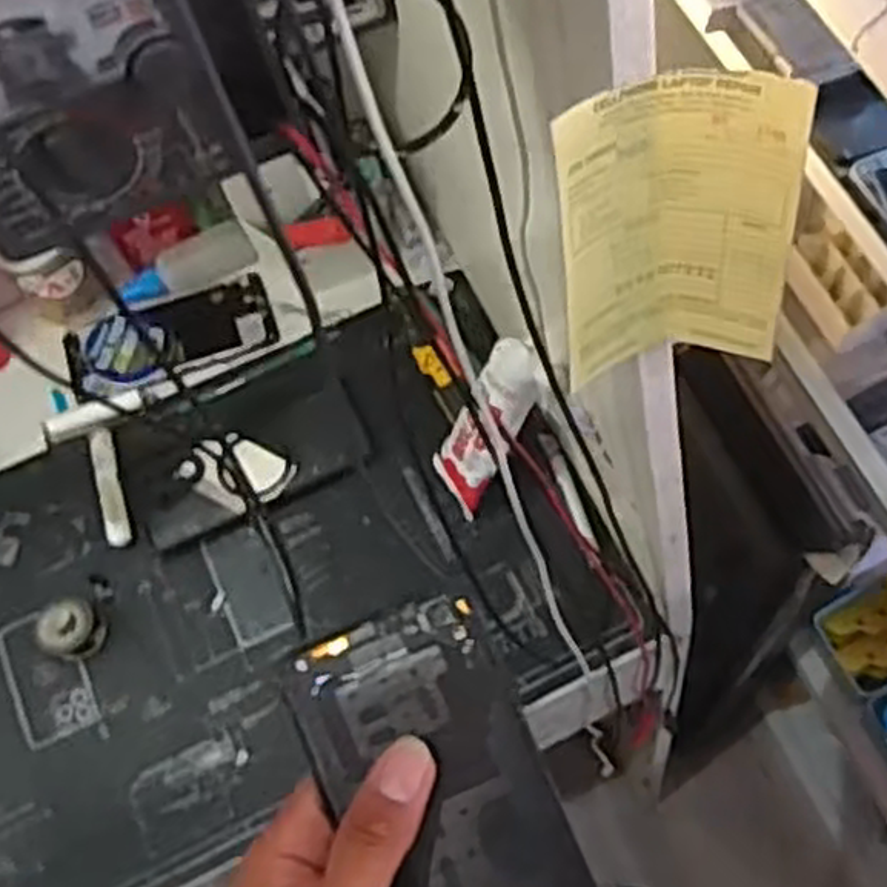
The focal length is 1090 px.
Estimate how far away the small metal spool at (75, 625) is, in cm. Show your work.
Edge pixels: (33, 629), (107, 629)
Physical size ≈ 5.0 cm
Size in the image = 107 − 33 = 74 px
Distance from the camera = focal length × physical size / size in the image = 1090 × 5.0 / 74 = 73.6 cm
